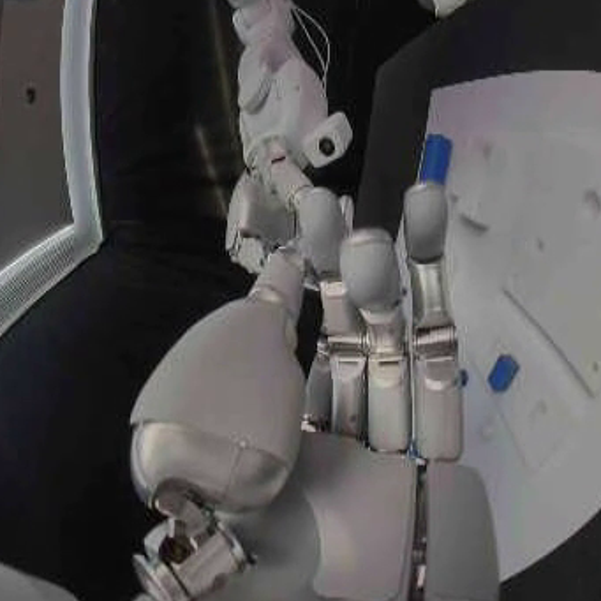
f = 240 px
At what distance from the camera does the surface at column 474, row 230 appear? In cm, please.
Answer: 21.0 centimetres
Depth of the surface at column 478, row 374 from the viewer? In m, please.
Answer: 0.191 metres
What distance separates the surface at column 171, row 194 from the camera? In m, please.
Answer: 1.267 metres
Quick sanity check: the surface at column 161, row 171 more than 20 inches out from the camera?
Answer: Yes
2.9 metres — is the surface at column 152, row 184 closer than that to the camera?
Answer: Yes
